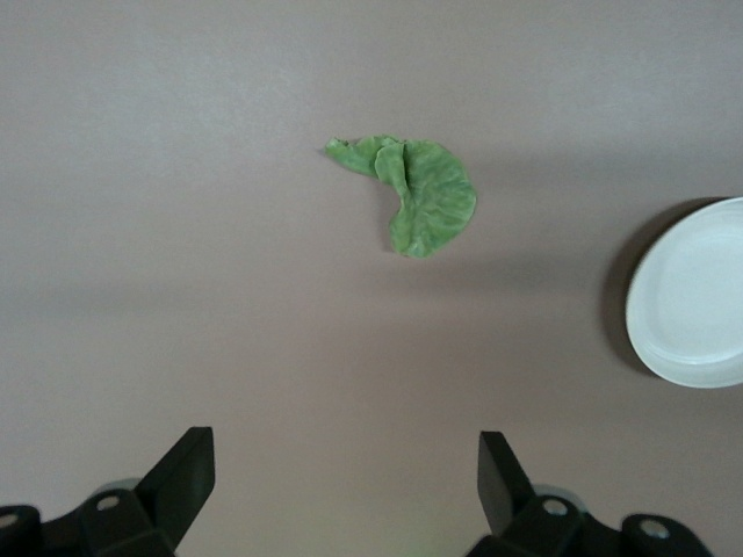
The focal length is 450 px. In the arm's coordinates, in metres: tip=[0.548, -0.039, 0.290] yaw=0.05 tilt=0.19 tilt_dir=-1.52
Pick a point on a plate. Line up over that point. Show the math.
Plate: pixel (685, 296)
Where the gripper would land: (363, 263)
Offset right in the picture ~ 0.322 m
Offset up in the picture ~ -0.039 m
Picture right, in the arm's axes = (cos(yaw), sin(yaw)) = (cos(0.05), sin(0.05)) = (0.999, 0.050)
Picture up, in the arm's axes = (-sin(yaw), cos(yaw)) = (-0.050, 0.999)
Move = offset right * picture right + offset up * picture up = 0.322 * (0.999, 0.050) + (-0.039) * (-0.050, 0.999) = (0.324, -0.023) m
New position = tip + move = (0.548, -0.039) + (0.324, -0.023) = (0.872, -0.062) m
Length of the move = sqrt(0.324**2 + (-0.023)**2) = 0.325 m
Lined up to begin with (within 0.02 m)? 0.325 >= 0.02, so no
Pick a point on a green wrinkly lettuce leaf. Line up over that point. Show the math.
Green wrinkly lettuce leaf: pixel (430, 180)
Where the gripper would land: (363, 263)
Offset right in the picture ~ 0.063 m
Offset up in the picture ~ 0.080 m
Picture right, in the arm's axes = (cos(yaw), sin(yaw)) = (cos(0.05), sin(0.05)) = (0.999, 0.050)
Picture up, in the arm's axes = (-sin(yaw), cos(yaw)) = (-0.050, 0.999)
Move = offset right * picture right + offset up * picture up = 0.063 * (0.999, 0.050) + 0.080 * (-0.050, 0.999) = (0.059, 0.083) m
New position = tip + move = (0.548, -0.039) + (0.059, 0.083) = (0.607, 0.044) m
Length of the move = sqrt(0.059**2 + 0.083**2) = 0.102 m
Lined up to begin with (within 0.02 m)? 0.102 >= 0.02, so no
